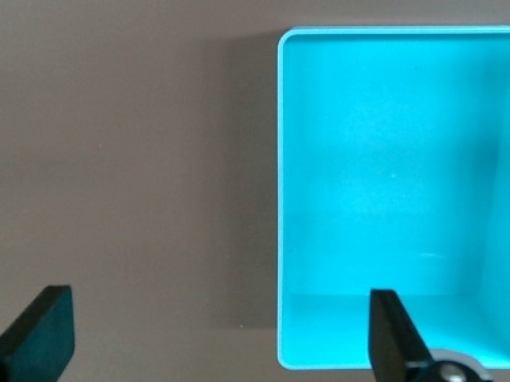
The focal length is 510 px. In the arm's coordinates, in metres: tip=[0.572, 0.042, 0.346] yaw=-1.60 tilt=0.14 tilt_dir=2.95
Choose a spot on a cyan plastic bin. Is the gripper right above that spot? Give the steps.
Cyan plastic bin: pixel (425, 137)
Where the gripper would land: (252, 86)
Error right in the picture ≈ 0.177 m
Error up in the picture ≈ -0.054 m
Picture right, in the arm's axes = (cos(yaw), sin(yaw)) = (cos(-1.60), sin(-1.60)) = (-0.029, -1.000)
Picture up, in the arm's axes = (-sin(yaw), cos(yaw)) = (1.000, -0.029)
Move = error right × picture right + error up × picture up = 0.177 × (-0.029, -1.000) + (-0.054) × (1.000, -0.029) = (-0.059, -0.175) m
New position = tip + move = (0.572, 0.042) + (-0.059, -0.175) = (0.513, -0.133) m
Length of the move = √((-0.059)² + (-0.175)²) = 0.185 m
Lined up (within 0.02 m)? 0.185 ≥ 0.02, so no
